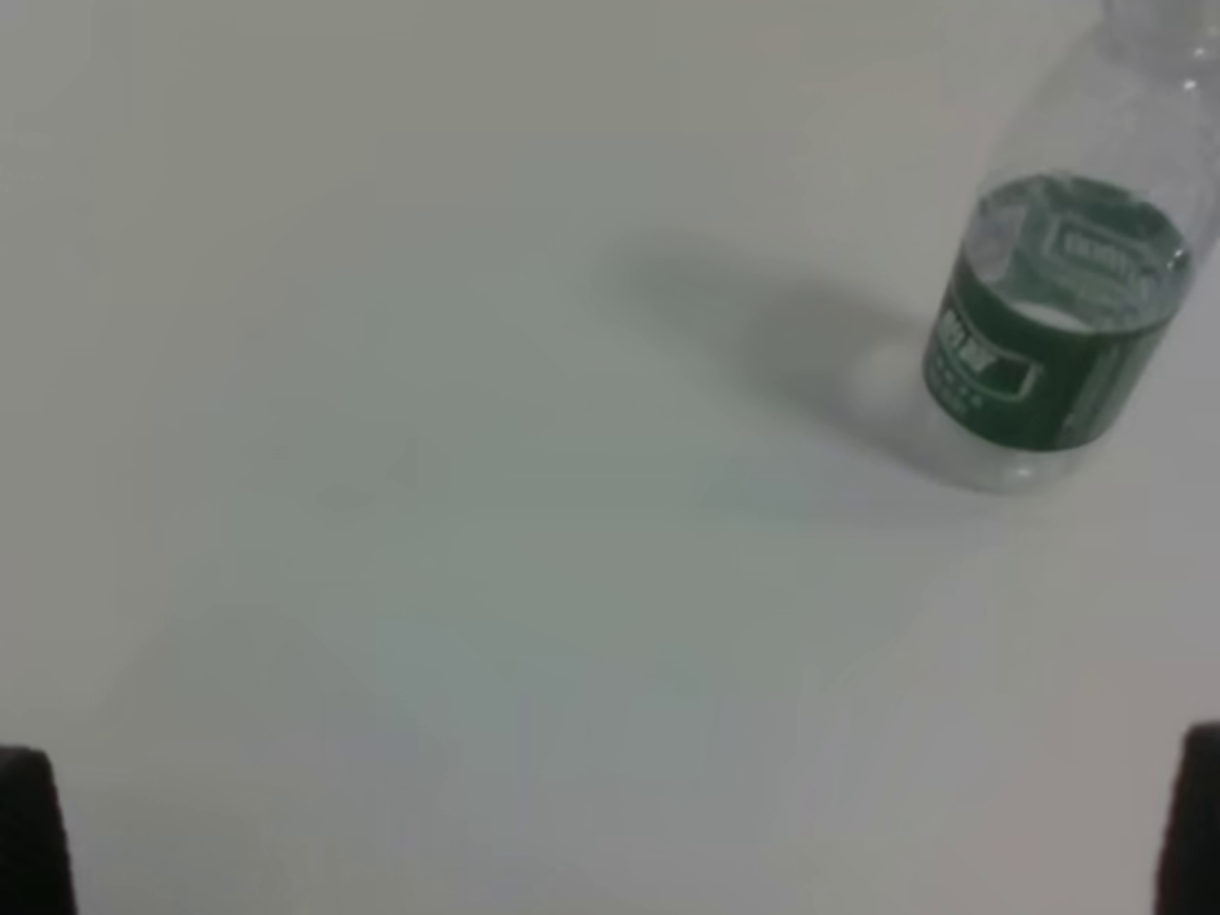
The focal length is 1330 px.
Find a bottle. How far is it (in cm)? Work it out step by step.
Position in the image: (1095, 221)
Endpoints: (984, 188), (1191, 285)
Size in pixels = √((1191 - 984)² + (285 - 188)²) = 229 px
Physical size ≈ 6.0 cm
Depth = focal length · physical size / size in pixels = 1330 · 6.0 / 229 = 34.8 cm
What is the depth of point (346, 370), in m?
0.459
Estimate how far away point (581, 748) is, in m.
0.366
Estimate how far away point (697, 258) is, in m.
0.488
